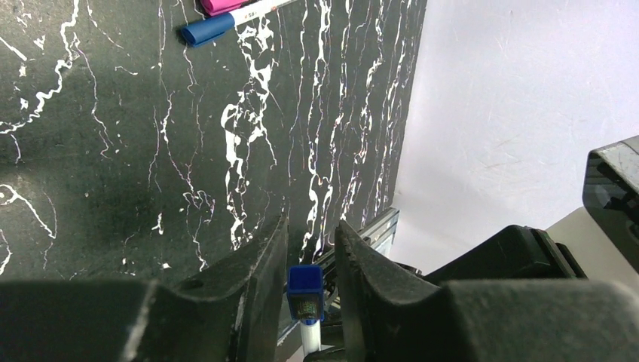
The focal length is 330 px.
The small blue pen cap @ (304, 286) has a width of 0.013 m.
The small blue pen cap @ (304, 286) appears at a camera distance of 0.116 m.
